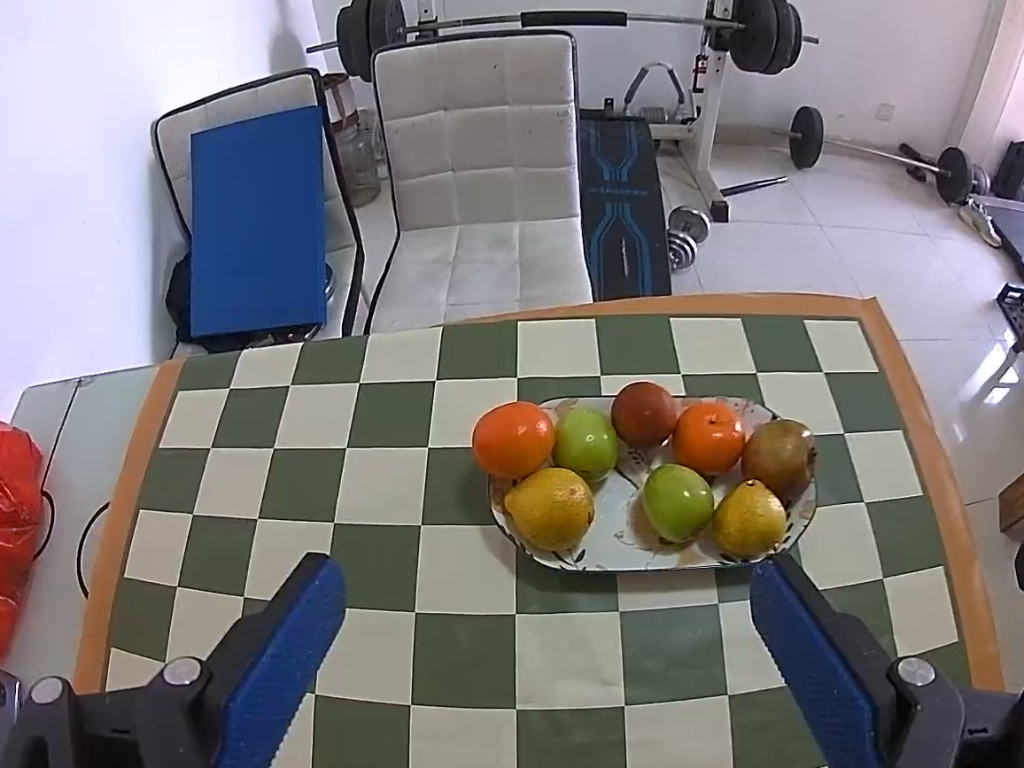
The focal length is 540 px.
the tray camera range - 43 cm
estimated width of the yellow fruit at pixel column 553, row 508 - 6 cm
depth at the yellow fruit at pixel column 553, row 508 - 38 cm
width of the orange at pixel column 514, row 436 - 6 cm
